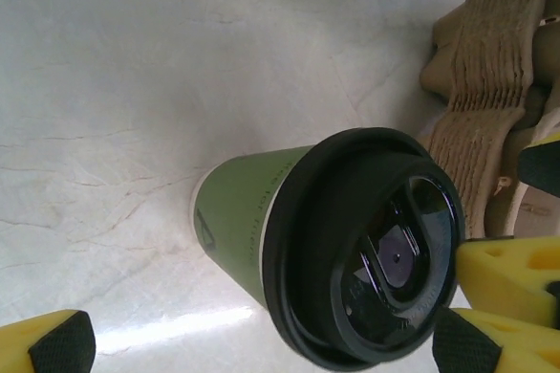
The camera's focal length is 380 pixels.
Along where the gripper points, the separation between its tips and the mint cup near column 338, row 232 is 2.4 cm.
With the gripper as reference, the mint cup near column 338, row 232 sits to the right.
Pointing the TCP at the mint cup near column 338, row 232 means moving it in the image up.
